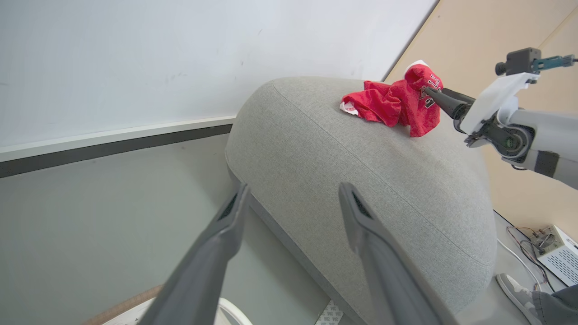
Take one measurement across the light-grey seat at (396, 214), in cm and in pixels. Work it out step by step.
Real span ≈ 50.6 cm
Opposite edges: (279, 79), (471, 300)
Span in pixels = √((471 - 279)² + (300 - 79)²) = 293 px
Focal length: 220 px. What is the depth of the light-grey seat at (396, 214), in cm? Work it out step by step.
Depth = focal length × real span / span in pixels = 220 × 50.6 / 293 = 38.0 cm
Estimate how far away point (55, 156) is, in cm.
45.1
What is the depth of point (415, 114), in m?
0.400
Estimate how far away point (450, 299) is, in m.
0.314
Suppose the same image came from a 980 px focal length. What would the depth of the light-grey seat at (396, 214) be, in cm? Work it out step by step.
Depth = focal length × real span / span in pixels = 980 × 50.6 / 293 = 169.2 cm
